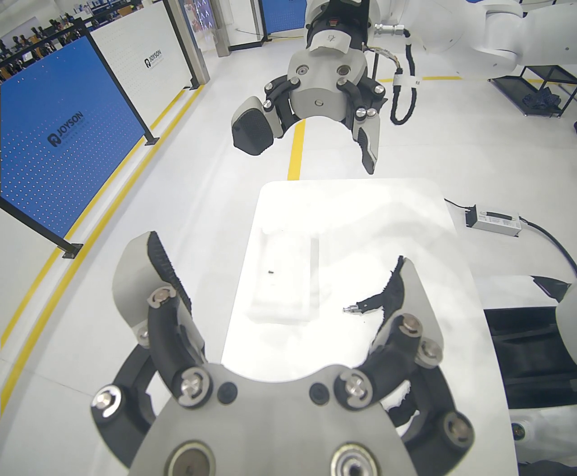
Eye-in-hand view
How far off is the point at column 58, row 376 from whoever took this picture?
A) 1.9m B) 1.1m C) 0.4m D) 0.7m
B
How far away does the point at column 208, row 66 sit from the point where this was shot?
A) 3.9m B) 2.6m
A
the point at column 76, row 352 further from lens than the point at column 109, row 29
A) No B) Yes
A
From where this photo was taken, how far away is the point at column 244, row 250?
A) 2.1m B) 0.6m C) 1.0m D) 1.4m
D
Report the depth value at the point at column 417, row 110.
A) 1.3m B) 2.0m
B
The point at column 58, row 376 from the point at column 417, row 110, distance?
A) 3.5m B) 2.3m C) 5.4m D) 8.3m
A
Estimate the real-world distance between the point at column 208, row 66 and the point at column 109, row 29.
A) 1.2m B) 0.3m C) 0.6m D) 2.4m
D
